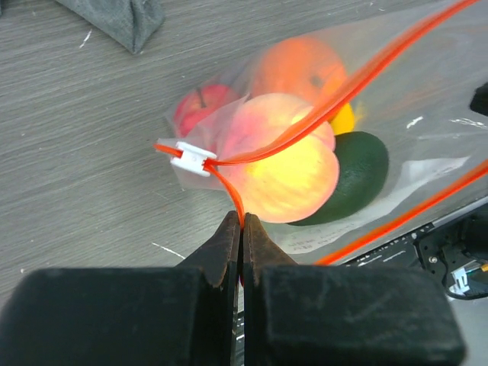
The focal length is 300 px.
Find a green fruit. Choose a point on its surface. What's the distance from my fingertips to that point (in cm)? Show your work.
Where the fingertips would meet: pixel (239, 218), depth ≈ 14.9 cm
Green fruit: pixel (361, 154), depth ≈ 22.5 cm
Forward = object depth - fingertip depth = 22.5 - 14.9 = 7.6 cm
Right of the fingertips ≈ 9.1 cm
Down from the fingertips ≈ -3.9 cm
Straight-line distance = √(forward² + right² + down²) = √(7.6² + 9.1² + (-3.9)²) = 12.5 cm
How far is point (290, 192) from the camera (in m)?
0.172
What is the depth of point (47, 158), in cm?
33.0
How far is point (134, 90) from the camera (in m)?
0.349
